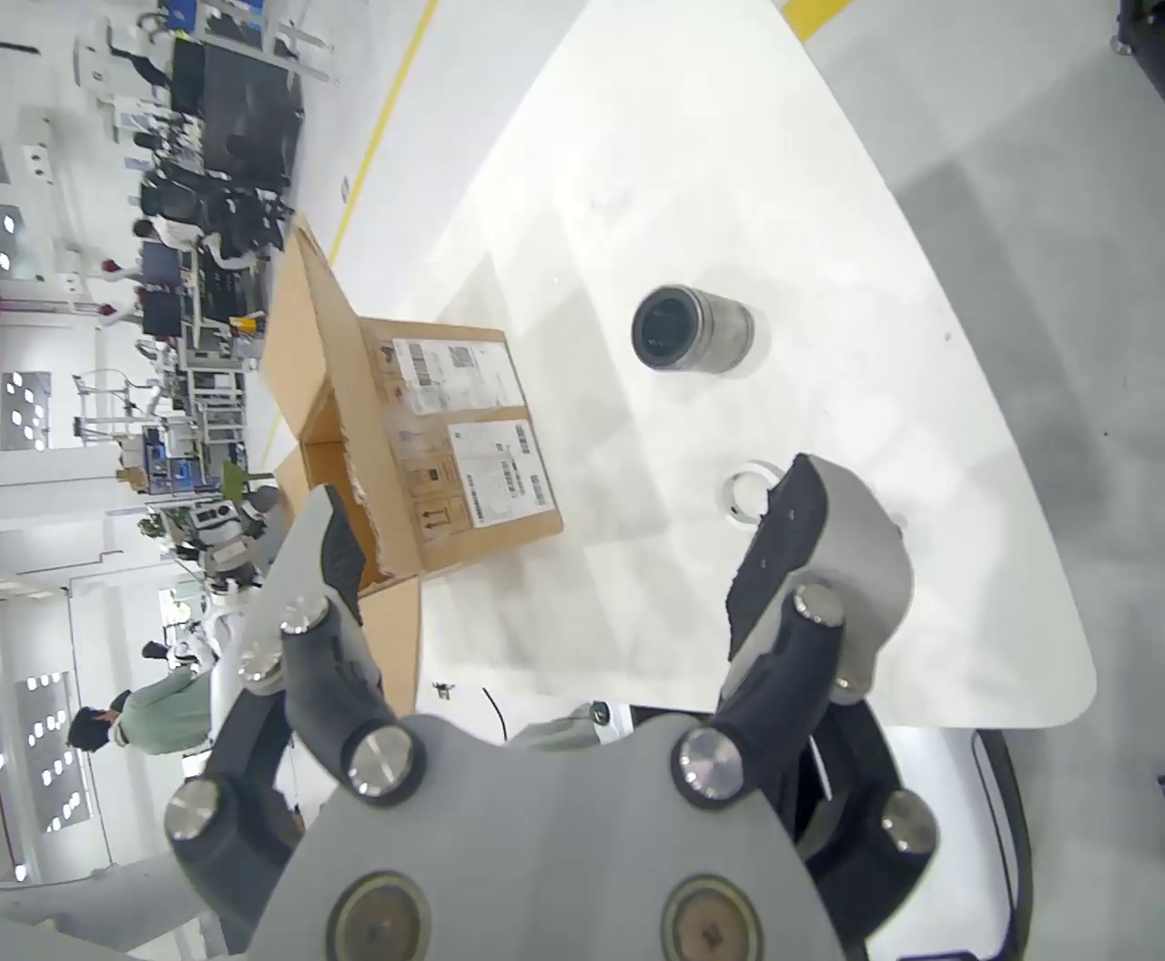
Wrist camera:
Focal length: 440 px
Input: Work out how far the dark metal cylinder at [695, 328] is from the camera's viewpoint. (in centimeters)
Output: About 24.6 cm.
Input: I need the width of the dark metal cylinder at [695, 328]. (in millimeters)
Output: Somewhere near 47 mm.
